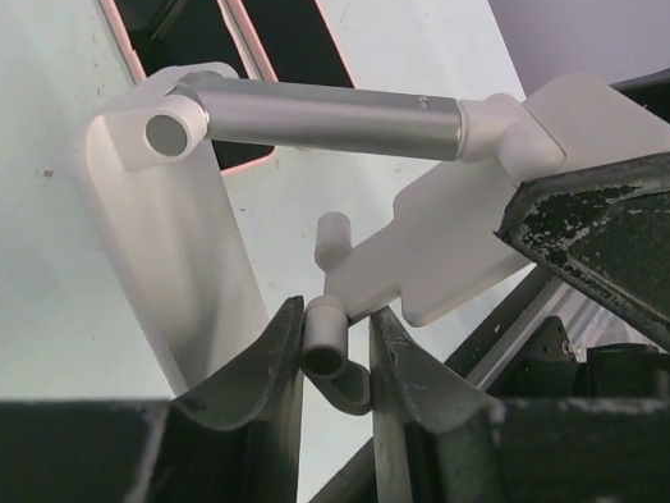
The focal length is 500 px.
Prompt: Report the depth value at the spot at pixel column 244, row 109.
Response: 11.7 centimetres.

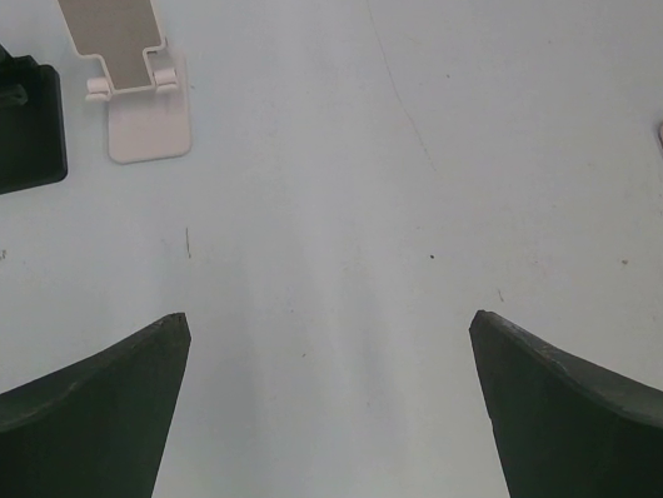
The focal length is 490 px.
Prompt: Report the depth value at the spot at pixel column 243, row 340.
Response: 35.7 centimetres.

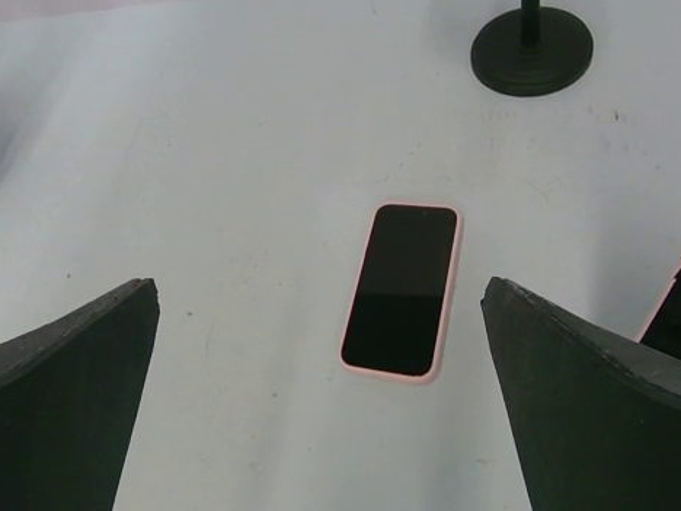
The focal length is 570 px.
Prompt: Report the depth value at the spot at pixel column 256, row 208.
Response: 53.7 centimetres.

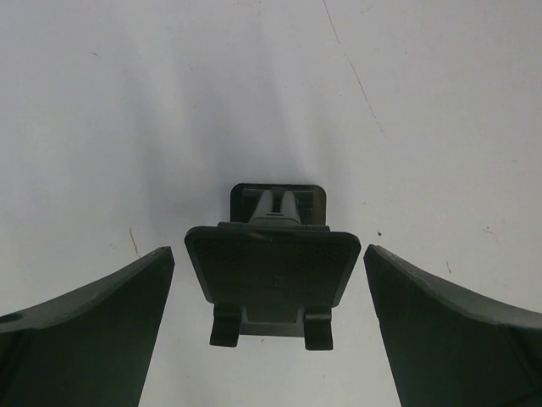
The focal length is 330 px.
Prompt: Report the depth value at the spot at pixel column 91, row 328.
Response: 8.3 centimetres.

